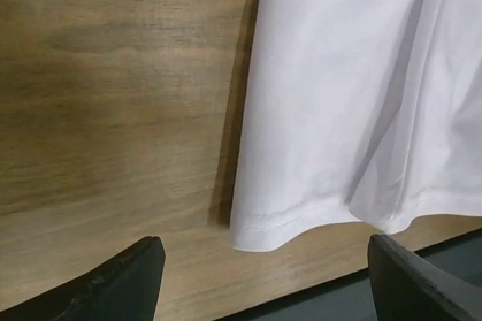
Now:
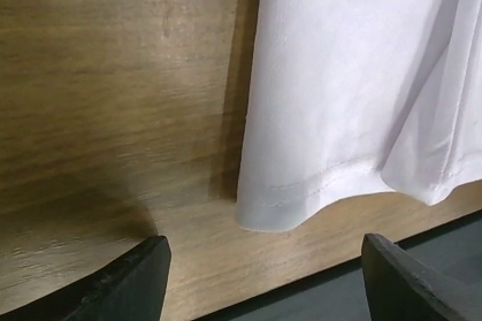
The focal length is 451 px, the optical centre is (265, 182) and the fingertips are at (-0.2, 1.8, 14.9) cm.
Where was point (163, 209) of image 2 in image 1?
[170, 232]
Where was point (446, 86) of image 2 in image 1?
[399, 134]
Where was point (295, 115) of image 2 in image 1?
[277, 159]
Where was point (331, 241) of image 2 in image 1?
[311, 263]
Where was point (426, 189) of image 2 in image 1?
[382, 218]
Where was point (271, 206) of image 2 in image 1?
[257, 231]
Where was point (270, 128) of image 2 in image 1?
[257, 168]
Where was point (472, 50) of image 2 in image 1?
[418, 104]
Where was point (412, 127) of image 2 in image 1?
[372, 167]
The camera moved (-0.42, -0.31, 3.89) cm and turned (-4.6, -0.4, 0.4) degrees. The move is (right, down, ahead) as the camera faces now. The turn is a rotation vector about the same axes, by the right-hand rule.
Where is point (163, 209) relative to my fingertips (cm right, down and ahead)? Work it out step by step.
Match in image 1: (170, 232)
Lens distortion: small
With the camera's turn undone = (170, 232) rotated by (4.6, 0.4, -0.4) degrees = (174, 196)
Disparity in y = 196 − 209 = -13 px
Pixels from centre = 196 − 182 = 14 px
Depth = (focal length × move down − pixels from centre × move ahead) ÷ disparity = (451 × (-0.31) − 14 × 3.89) ÷ (-13) = (-139.81 − 54.46) ÷ (-13) = -194.27 ÷ (-13) = 14.9 cm
Right of the camera = (x − centre x) × depth ÷ focal length = (163 − 265) × 14.9 ÷ 451 = -3.4 cm
Down from the camera = (y − centre y) × depth ÷ focal length = (209 − 182) × 14.9 ÷ 451 = 0.9 cm
From the fingertips = (right, down, depth) − fingertips = (-3.4, 0.9, 14.9) − (-0.2, 1.8, 14.9) = (-3.2, -0.9, 0.0) cm
Is that point where the fingertips would close? maybe
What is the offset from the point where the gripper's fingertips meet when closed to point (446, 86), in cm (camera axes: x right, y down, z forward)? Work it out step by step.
Match in image 1: (399, 134)
Lens distortion: small
With the camera's turn undone = (399, 134) rotated by (4.6, 0.4, -0.4) degrees = (404, 96)
Disparity in x = 404 − 446 = -42 px
Pixels from centre = 404 − 265 = 139 px
Depth = (focal length × move right − pixels from centre × move ahead) ÷ disparity = (451 × (-0.42) − 139 × 3.89) ÷ (-42) = (-189.42 − 540.71) ÷ (-42) = -730.13 ÷ (-42) = 17.4 cm
Right of the camera = (x − centre x) × depth ÷ focal length = (446 − 265) × 17.4 ÷ 451 = 7.0 cm
Down from the camera = (y − centre y) × depth ÷ focal length = (86 − 182) × 17.4 ÷ 451 = -3.7 cm
From the fingertips = (right, down, depth) − fingertips = (7.0, -3.7, 17.4) − (-0.2, 1.8, 14.9) = (7.2, -5.5, 2.5) cm
Is that point where the fingertips would close? no
